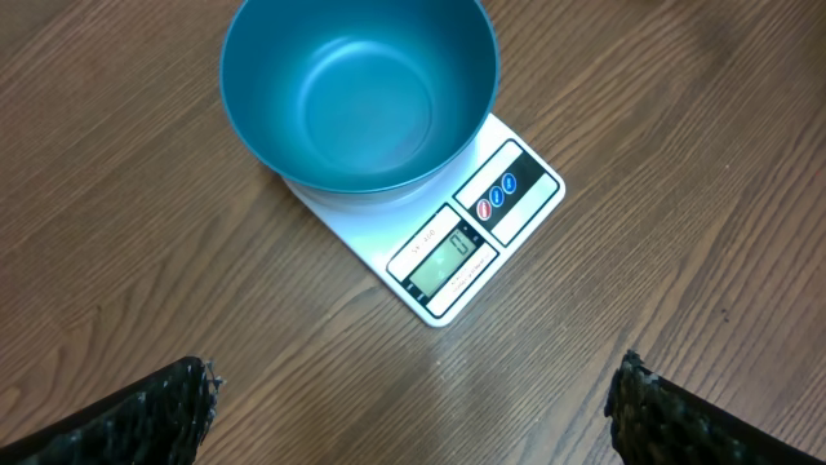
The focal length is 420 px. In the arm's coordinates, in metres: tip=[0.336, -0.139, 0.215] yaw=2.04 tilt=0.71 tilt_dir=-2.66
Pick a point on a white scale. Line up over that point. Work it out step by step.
White scale: at (436, 231)
Spot straight below the gripper: (414, 355)
Error right in the image ≈ 0.015 m
Error up in the image ≈ 0.088 m
Image right, in the arm's axes = (cos(yaw), sin(yaw)) = (cos(2.04), sin(2.04)) = (-0.452, 0.892)
Image up, in the arm's axes = (-sin(yaw), cos(yaw)) = (-0.892, -0.452)
Move = error right × image right + error up × image up = 0.015 × (-0.452, 0.892) + 0.088 × (-0.892, -0.452) = (-0.085, -0.026) m
New position = tip + move = (0.336, -0.139) + (-0.085, -0.026) = (0.251, -0.165) m
Length of the move = √((-0.085)² + (-0.026)²) = 0.089 m
Lined up before the move (within 0.02 m)? 0.089 ≥ 0.02, so no
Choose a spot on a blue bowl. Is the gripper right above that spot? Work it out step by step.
Blue bowl: at (359, 78)
Spot straight below the gripper: (414, 355)
Error right in the image ≈ -0.044 m
Error up in the image ≈ 0.199 m
Image right, in the arm's axes = (cos(yaw), sin(yaw)) = (cos(2.04), sin(2.04)) = (-0.452, 0.892)
Image up, in the arm's axes = (-sin(yaw), cos(yaw)) = (-0.892, -0.452)
Move = error right × image right + error up × image up = -0.044 × (-0.452, 0.892) + 0.199 × (-0.892, -0.452) = (-0.158, -0.129) m
New position = tip + move = (0.336, -0.139) + (-0.158, -0.129) = (0.178, -0.268) m
Length of the move = √((-0.158)² + (-0.129)²) = 0.204 m
Lined up (within 0.02 m)? 0.204 ≥ 0.02, so no
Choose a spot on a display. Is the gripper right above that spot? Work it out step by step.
Display: at (440, 265)
Spot straight below the gripper: (414, 355)
Error right in the image ≈ 0.019 m
Error up in the image ≈ 0.063 m
Image right, in the arm's axes = (cos(yaw), sin(yaw)) = (cos(2.04), sin(2.04)) = (-0.452, 0.892)
Image up, in the arm's axes = (-sin(yaw), cos(yaw)) = (-0.892, -0.452)
Move = error right × image right + error up × image up = 0.019 × (-0.452, 0.892) + 0.063 × (-0.892, -0.452) = (-0.065, -0.012) m
New position = tip + move = (0.336, -0.139) + (-0.065, -0.012) = (0.271, -0.151) m
Length of the move = √((-0.065)² + (-0.012)²) = 0.066 m
Lined up (within 0.02 m)? 0.066 ≥ 0.02, so no
